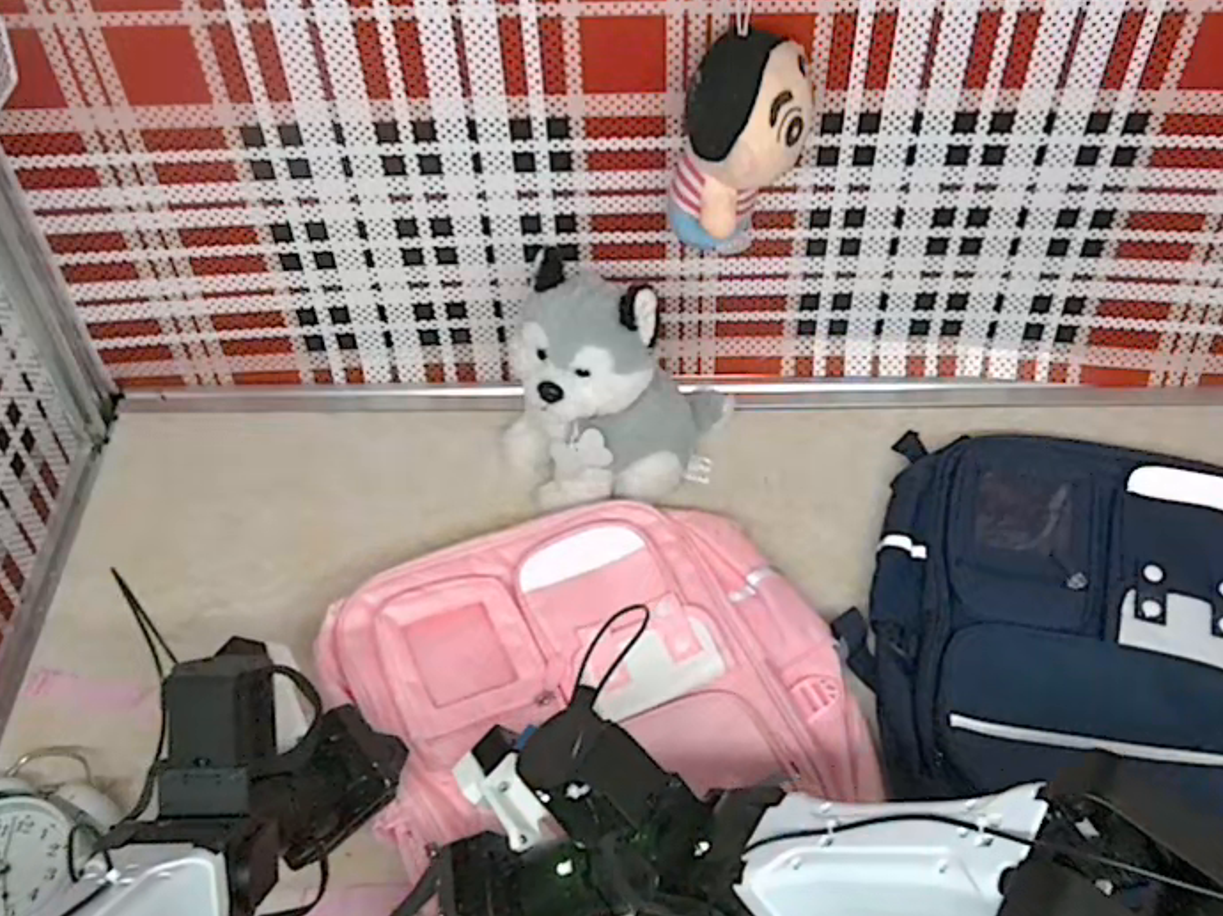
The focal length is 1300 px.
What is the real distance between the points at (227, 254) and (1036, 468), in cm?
73.5
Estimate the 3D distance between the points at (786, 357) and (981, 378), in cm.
19.5
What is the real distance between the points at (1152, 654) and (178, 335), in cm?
91.7
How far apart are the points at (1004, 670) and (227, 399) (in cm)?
79.0
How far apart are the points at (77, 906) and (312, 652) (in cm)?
41.9
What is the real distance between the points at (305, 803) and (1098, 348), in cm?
85.9
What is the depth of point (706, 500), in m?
1.18
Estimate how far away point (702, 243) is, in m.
1.02
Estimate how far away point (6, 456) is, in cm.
113.7
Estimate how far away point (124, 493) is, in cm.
118.0
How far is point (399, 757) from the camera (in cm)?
90.4
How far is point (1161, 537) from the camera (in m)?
1.07
